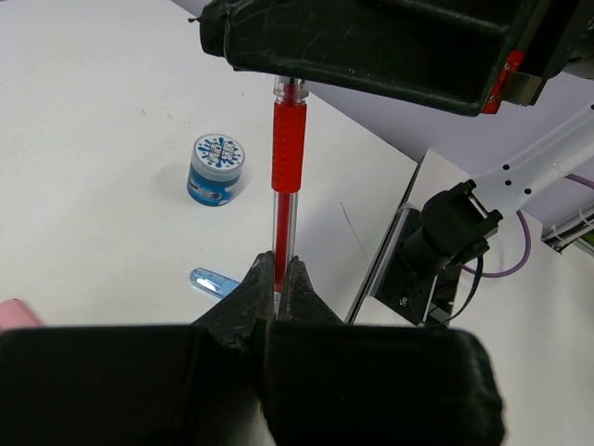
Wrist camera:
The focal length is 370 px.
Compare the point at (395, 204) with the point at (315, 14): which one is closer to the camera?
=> The point at (315, 14)
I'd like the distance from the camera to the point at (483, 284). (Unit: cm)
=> 57.5 centimeters
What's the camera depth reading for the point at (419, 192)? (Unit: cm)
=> 63.8 centimeters
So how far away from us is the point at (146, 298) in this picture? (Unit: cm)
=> 38.3 centimeters
